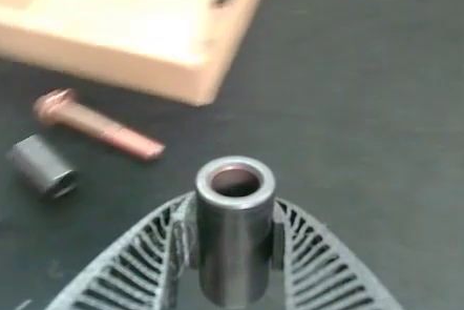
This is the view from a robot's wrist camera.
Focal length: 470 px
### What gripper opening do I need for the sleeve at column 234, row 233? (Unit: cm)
1.8 centimeters.

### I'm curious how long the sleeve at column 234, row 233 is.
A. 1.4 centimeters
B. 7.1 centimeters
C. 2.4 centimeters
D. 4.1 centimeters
D

